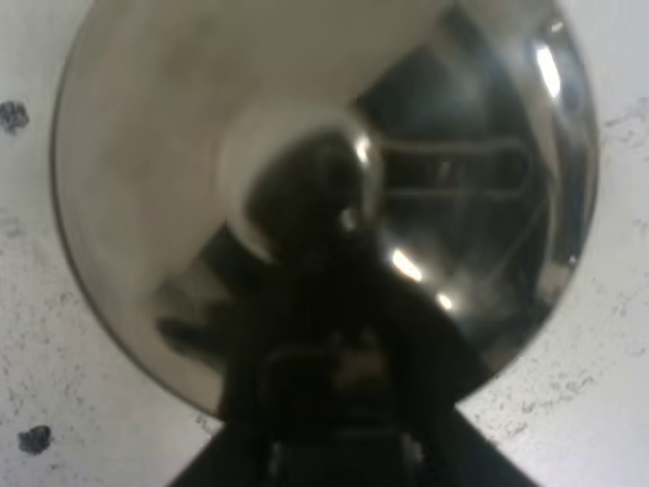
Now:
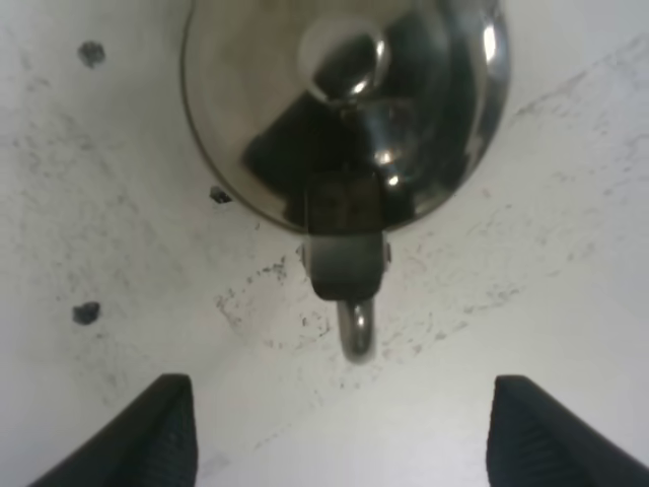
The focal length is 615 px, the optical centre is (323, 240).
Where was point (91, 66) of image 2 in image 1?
[13, 132]
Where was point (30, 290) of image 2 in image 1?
out of view
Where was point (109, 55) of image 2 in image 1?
[31, 117]
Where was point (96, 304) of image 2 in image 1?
[46, 428]
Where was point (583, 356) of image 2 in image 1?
out of view
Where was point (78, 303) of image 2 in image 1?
[24, 429]
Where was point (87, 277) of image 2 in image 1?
[32, 395]
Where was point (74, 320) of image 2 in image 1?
[21, 448]
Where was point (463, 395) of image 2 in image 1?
out of view
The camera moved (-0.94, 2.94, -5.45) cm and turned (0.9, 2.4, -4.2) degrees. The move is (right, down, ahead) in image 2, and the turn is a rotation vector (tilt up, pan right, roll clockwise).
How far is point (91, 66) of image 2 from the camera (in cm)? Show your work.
Same point in image 1: (13, 132)
Lens distortion: small
With the camera's turn undone = (13, 132) rotated by (-0.9, -2.4, 4.2) degrees = (-10, 116)
Disparity in x = -10 - 91 = -101 px
Pixels from centre = -10 - 323 = -333 px
Depth = (focal length * move right - pixels from centre * move ahead) / disparity = (615 * (-0.94) - (-333) * (-5.45)) / (-101) = (-578.1 - 1814.85) / (-101) = -2392.95 / (-101) = 23.7 cm
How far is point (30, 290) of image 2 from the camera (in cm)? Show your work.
Same point in image 1: out of view, so can't triangulate
Estimated depth ~ 24.4 cm
